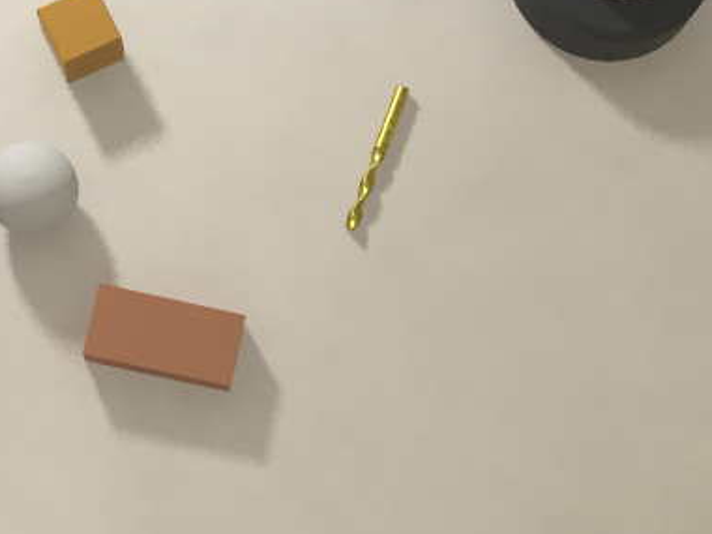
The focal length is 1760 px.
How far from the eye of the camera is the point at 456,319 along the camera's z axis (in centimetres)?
82.8

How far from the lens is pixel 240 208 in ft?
2.724

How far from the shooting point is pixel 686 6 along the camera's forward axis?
83.4 centimetres

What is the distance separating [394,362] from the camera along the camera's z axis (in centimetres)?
82.1

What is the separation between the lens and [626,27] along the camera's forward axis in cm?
82.9

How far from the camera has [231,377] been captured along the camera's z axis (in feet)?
2.601

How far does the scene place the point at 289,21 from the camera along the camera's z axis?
852mm
